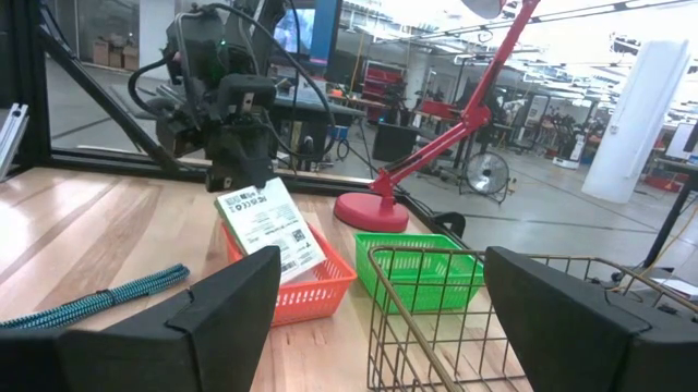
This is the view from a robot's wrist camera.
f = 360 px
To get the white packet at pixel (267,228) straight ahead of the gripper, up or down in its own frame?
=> down
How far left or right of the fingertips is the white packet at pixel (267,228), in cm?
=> left by 10.4 cm
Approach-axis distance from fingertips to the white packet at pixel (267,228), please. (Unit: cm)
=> 26.4 cm
